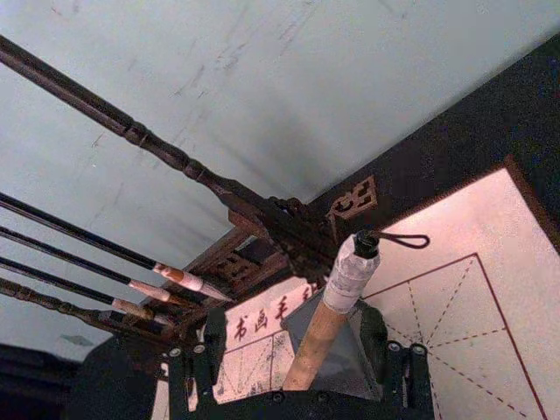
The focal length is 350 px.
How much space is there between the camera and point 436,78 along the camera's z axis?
292mm

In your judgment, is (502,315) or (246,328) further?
(246,328)

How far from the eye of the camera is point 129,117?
200 millimetres

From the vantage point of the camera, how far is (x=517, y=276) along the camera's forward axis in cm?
19.8

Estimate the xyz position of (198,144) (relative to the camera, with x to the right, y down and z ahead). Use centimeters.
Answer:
(-8.2, -6.7, 35.3)

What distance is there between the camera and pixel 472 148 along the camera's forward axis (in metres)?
0.266

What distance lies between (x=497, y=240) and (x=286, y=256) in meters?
0.137

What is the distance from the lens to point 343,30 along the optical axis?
26.5 centimetres

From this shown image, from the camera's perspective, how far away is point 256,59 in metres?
0.284

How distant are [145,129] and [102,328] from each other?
0.271 meters

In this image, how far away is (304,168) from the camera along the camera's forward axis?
374 millimetres

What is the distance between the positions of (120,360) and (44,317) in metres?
0.199

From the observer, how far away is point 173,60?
0.285m

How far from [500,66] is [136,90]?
31.1 cm

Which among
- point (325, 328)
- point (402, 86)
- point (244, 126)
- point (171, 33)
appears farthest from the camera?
point (244, 126)

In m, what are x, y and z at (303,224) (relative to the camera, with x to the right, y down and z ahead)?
(0.020, 0.011, 0.279)

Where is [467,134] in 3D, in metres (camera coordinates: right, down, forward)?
(0.152, -0.061, 0.275)

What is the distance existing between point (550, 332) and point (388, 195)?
0.160m

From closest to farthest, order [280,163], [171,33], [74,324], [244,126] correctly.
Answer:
[171,33] → [244,126] → [280,163] → [74,324]

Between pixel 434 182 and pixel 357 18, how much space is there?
5.53 inches

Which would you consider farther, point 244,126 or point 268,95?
point 244,126

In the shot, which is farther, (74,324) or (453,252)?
(74,324)

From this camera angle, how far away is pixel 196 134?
343mm
